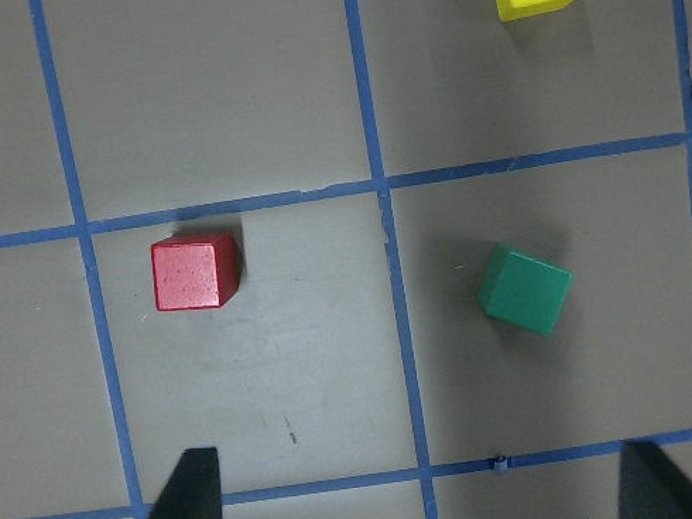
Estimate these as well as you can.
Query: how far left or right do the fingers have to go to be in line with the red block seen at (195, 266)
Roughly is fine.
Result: left 135 mm
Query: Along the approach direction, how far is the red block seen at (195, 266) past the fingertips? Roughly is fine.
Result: 306 mm
